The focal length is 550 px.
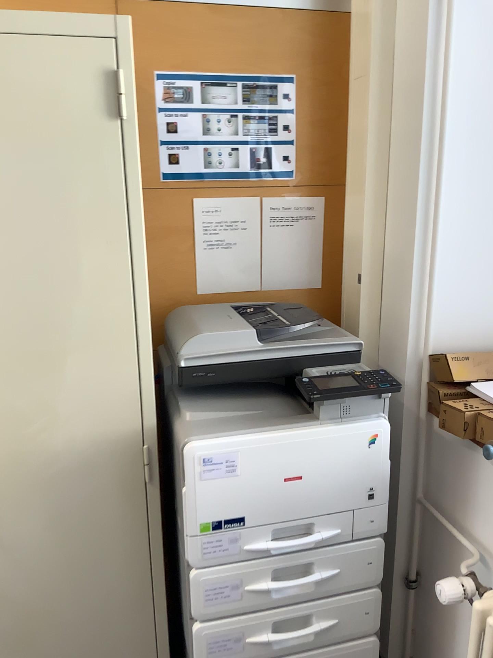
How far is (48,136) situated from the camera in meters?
1.06

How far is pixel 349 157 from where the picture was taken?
1.66 m

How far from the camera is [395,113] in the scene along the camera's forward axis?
1422 mm

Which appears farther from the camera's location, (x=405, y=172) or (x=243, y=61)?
(x=243, y=61)

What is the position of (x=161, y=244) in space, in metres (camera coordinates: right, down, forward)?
(-0.25, -0.24, 1.66)

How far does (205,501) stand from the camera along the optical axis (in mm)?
1192

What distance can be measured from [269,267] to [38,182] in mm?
857

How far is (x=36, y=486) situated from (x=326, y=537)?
675 millimetres

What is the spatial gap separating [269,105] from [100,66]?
28.0 inches

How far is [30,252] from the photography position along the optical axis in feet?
3.62

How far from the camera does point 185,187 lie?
5.40 ft

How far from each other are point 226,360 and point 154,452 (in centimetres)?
29

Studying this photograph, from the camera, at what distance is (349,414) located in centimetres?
126

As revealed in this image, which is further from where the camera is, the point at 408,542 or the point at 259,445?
the point at 408,542

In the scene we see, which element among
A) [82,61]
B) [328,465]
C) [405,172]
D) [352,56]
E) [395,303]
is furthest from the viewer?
[352,56]

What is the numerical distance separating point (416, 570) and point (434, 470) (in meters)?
0.37

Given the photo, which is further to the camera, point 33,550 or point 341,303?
point 341,303

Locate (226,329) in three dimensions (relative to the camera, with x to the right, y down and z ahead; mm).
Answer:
(-49, 18, 1384)

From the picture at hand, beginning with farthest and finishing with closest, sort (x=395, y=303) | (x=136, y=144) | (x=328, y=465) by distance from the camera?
(x=395, y=303) → (x=328, y=465) → (x=136, y=144)

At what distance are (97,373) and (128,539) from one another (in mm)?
431

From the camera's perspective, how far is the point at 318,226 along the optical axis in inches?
70.2

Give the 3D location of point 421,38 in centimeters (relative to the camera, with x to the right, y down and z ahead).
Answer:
(43, -69, 133)

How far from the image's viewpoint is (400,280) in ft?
4.89
